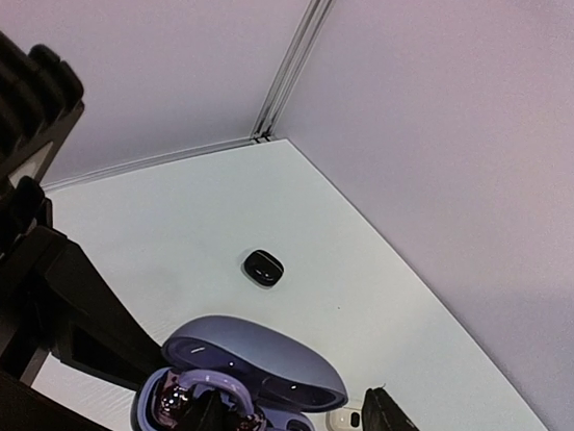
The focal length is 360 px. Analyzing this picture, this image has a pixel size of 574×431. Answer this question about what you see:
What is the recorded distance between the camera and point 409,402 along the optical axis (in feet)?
1.430

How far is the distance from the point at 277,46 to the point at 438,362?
64.2 centimetres

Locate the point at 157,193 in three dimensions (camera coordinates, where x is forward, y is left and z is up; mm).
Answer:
(528, 201, 35)

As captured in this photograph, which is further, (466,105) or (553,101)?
(466,105)

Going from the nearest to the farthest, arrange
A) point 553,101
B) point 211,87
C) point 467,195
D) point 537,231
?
point 553,101, point 537,231, point 467,195, point 211,87

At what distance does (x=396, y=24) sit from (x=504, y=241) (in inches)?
15.87

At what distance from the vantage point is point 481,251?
0.536 m

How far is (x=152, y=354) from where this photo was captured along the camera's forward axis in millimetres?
107

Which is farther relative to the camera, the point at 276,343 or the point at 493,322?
the point at 493,322

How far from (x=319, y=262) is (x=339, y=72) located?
1.175ft

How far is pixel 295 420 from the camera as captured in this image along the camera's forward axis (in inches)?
3.96

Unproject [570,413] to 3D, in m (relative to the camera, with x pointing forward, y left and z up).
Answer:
(0.450, -0.542, -0.375)

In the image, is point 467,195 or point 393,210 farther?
point 393,210

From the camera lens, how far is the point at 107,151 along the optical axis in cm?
54.3

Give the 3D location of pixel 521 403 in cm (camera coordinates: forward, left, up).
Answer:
(49.9, -44.1, -34.9)

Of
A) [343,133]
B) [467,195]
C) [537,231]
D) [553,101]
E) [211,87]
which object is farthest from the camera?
[343,133]

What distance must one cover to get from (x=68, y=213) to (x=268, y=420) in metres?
0.457

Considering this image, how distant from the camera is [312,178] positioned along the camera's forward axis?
707mm

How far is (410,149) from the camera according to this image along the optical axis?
583mm

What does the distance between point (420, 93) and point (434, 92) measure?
0.025 m

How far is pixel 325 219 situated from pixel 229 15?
0.392 m

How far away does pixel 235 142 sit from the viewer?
770 millimetres

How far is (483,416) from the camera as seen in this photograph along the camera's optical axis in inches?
17.90
